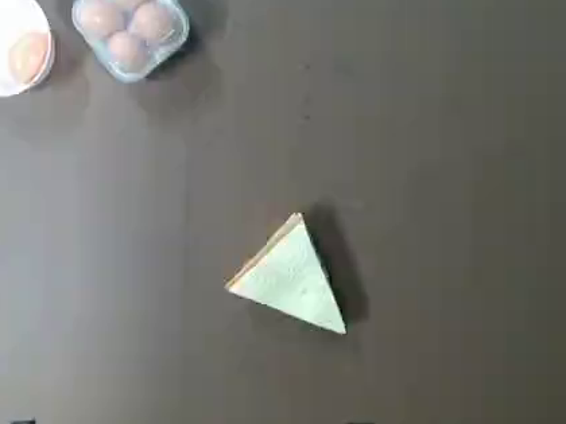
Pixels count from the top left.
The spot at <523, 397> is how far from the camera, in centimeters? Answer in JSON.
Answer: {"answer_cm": 66.5}
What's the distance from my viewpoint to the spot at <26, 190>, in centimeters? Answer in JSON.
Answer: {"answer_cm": 59.9}
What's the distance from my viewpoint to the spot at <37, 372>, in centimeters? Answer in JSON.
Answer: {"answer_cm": 61.8}
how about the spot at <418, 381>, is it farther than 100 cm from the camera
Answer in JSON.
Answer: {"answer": false}
